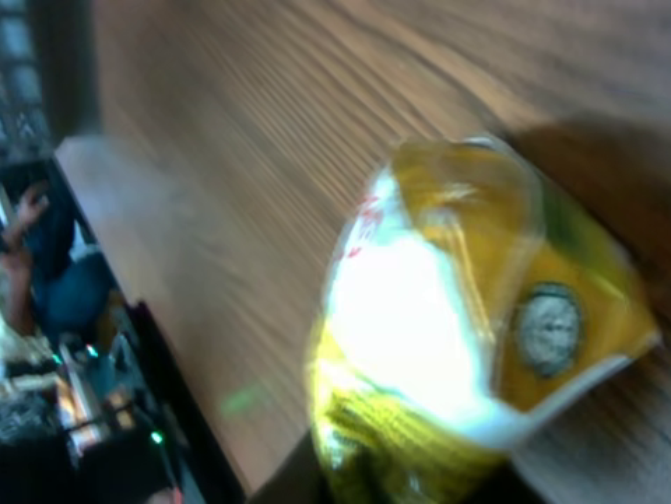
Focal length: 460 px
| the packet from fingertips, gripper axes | Right by 0.014 m / up by 0.033 m / back by 0.013 m |
